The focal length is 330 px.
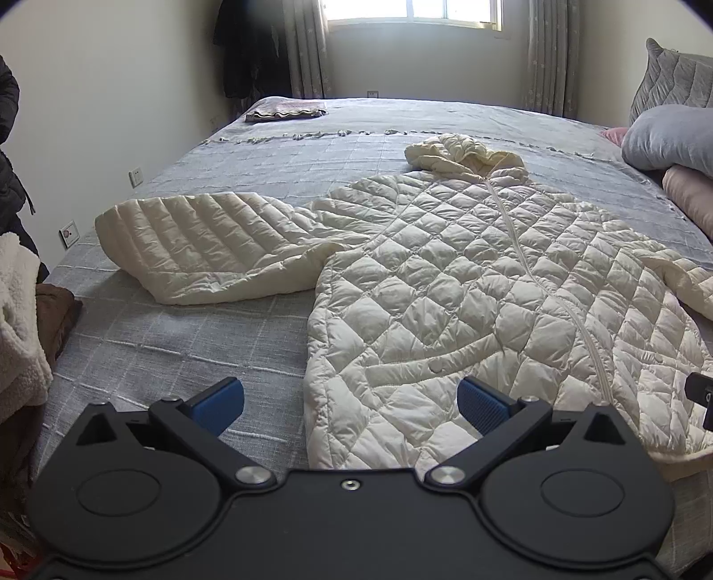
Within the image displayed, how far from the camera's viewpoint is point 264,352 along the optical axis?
0.32m

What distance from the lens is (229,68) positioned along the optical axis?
1.83 m

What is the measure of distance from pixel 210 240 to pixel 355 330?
0.25 m

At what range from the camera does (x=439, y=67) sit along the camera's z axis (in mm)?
1980

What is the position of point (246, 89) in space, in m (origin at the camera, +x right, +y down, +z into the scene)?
(-0.751, -1.557, 1.984)

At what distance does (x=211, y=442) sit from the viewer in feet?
0.23

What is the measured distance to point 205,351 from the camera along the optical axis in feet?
1.06

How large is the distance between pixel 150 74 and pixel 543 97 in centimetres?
264.1

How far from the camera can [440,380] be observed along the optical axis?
261 mm

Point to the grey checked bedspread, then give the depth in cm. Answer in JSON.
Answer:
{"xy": [177, 347], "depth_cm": 32.8}

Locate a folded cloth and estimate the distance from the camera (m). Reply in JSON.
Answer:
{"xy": [285, 109], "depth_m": 1.177}

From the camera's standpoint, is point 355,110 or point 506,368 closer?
point 506,368

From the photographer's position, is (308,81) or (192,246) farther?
(308,81)

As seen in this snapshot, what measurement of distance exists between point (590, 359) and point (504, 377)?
7.6 cm

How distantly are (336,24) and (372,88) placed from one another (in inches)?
24.16

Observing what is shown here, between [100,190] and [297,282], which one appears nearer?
[297,282]

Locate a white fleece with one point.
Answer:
[17,312]

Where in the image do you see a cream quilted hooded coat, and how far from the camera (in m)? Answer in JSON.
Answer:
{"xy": [468, 277], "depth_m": 0.331}

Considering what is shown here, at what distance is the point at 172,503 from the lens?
0.05 metres

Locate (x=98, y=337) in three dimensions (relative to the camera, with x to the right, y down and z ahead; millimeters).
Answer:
(-328, 47, 341)

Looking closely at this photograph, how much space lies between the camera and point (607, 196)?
580mm
